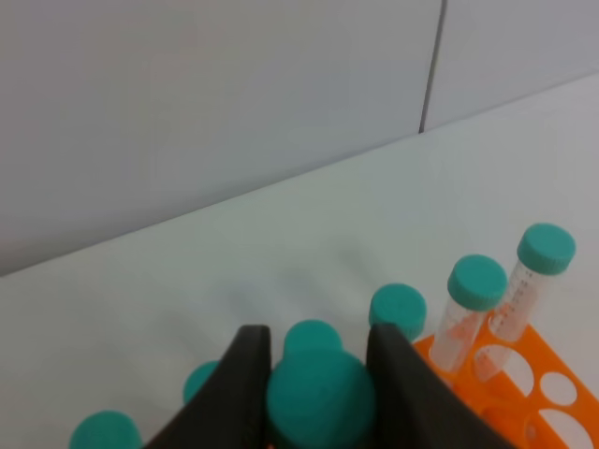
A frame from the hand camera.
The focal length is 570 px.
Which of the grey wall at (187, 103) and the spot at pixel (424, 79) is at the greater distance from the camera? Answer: the spot at pixel (424, 79)
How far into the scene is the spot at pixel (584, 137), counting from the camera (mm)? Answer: roughly 487 millimetres
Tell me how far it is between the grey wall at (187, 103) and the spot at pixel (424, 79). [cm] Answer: roughly 20 centimetres
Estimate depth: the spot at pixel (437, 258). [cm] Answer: roughly 39 centimetres
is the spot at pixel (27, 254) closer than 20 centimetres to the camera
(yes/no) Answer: no
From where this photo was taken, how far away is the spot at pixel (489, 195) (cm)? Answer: roughly 44 centimetres
